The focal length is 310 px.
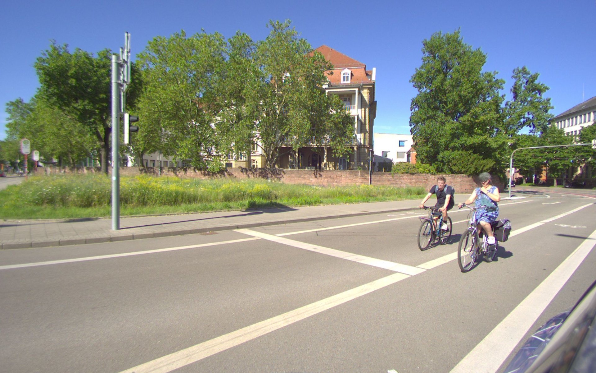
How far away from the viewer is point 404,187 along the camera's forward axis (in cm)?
3015

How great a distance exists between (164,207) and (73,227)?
361cm

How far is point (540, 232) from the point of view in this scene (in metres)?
9.50

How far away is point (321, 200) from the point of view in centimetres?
1714

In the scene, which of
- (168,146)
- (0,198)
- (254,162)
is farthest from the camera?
(254,162)

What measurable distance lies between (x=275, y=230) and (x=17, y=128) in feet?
200

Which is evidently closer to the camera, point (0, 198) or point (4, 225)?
point (4, 225)

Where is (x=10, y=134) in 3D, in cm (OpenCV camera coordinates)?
(-4617, -756, 5012)

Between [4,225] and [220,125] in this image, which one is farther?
[220,125]

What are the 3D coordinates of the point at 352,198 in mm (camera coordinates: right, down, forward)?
(3574, 908, 18984)

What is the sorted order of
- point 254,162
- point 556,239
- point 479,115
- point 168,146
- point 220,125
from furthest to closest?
point 254,162 → point 168,146 → point 479,115 → point 220,125 → point 556,239

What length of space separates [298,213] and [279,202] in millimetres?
2472

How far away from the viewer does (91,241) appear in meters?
7.49

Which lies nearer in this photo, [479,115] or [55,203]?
[55,203]

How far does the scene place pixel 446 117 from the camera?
45.8 m

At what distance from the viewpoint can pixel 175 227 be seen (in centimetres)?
900

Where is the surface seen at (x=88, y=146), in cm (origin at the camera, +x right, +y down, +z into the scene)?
(-3169, -540, 4754)

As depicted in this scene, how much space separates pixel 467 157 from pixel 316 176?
60.1 feet

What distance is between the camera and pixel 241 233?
8852 mm

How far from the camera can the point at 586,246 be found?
24.0ft

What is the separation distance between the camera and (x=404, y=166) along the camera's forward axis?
35.7 metres

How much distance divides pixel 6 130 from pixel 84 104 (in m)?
43.8

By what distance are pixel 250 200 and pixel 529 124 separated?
3768cm
